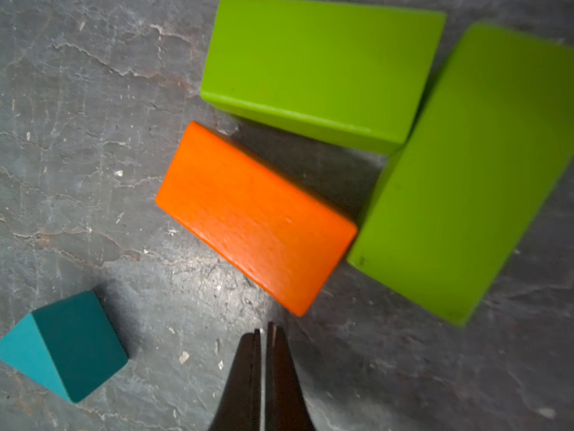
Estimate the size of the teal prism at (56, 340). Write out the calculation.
True span: about 4.2 cm
Endpoints: (33, 311), (95, 388)
Apparent span = sqrt((95 - 33)^2 + (388 - 311)^2) = 99 px
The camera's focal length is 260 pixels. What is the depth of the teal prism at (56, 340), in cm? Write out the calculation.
Depth = focal length * true span / apparent span = 260 * 4.2 / 99 = 11.0 cm
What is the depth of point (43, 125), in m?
0.151
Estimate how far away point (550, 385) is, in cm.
8.3
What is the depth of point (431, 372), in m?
0.093
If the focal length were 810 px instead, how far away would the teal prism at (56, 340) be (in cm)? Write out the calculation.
Depth = focal length * true span / apparent span = 810 * 4.2 / 99 = 34.4 cm
